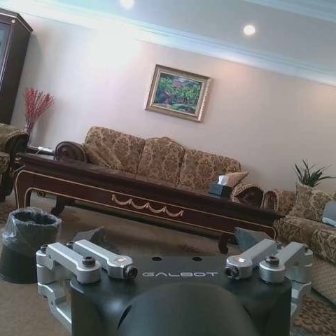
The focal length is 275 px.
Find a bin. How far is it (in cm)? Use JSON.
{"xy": [26, 243], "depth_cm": 115.6}
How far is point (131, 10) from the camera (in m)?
3.554
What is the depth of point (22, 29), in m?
3.567
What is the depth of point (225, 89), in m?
3.852
